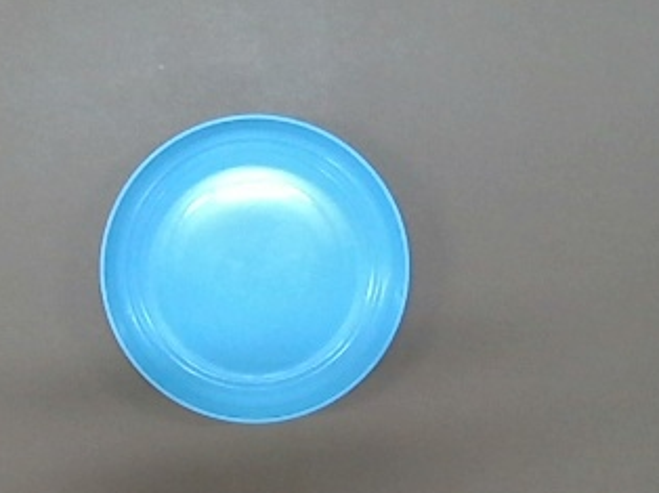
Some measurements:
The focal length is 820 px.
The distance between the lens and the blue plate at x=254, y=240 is 0.534 metres.
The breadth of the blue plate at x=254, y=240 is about 0.196 metres.
